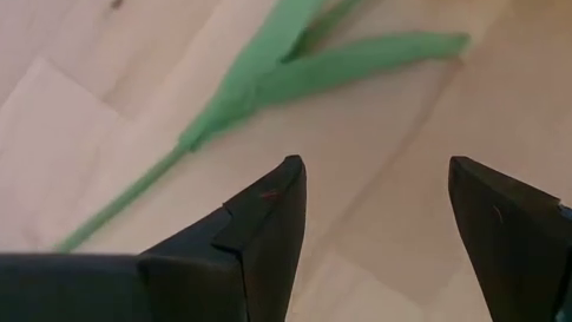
**For the gripper to line up with the green stem located at column 99, row 219, what vertical move in the gripper's frame is needed? Round it. Write numbers in words.**
down four centimetres

**Along the approach vector, what's the offset from the TCP to the green stem located at column 99, row 219? Round it. Write numbers in words.**
three centimetres

**how far sideways is the green stem located at column 99, row 219 from the tool tip
Round it. Write numbers in words.**
left eleven centimetres

